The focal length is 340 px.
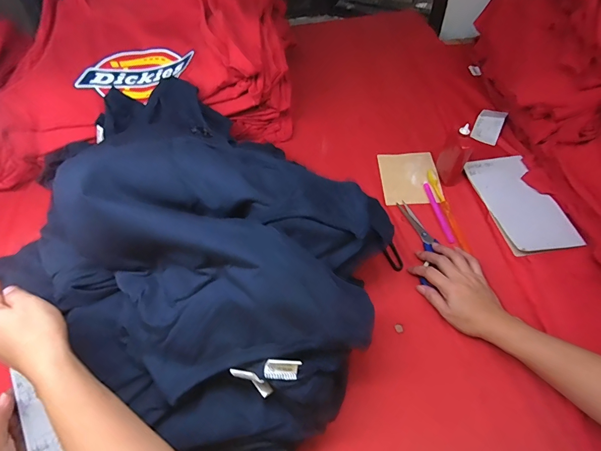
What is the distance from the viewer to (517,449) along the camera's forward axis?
403 millimetres

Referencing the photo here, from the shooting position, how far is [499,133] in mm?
708

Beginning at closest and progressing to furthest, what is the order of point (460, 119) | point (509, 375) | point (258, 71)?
point (509, 375) < point (258, 71) < point (460, 119)

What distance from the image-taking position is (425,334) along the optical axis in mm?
495

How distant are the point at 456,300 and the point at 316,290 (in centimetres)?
23.4

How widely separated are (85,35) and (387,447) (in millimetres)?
934

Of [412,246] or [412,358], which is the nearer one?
[412,358]

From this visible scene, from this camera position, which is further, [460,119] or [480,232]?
[460,119]

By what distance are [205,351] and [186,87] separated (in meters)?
0.479

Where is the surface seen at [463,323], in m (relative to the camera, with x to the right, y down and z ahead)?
(0.224, 0.134, 0.472)

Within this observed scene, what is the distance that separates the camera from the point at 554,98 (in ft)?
1.923

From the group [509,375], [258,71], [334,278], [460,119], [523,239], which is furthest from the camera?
[460,119]

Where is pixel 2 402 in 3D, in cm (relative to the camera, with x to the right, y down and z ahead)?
(-35.4, 21.0, 40.7)

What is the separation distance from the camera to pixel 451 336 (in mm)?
489

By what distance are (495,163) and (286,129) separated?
41.6cm

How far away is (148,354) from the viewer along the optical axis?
0.370 m

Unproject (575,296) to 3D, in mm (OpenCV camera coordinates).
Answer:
(405, 105, 503)

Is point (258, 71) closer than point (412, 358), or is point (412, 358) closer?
point (412, 358)

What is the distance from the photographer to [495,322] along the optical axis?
45.5 centimetres

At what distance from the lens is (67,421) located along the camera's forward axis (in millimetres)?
286

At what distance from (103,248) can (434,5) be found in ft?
3.792

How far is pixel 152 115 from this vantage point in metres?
0.618

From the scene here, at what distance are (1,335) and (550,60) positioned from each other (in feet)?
2.872
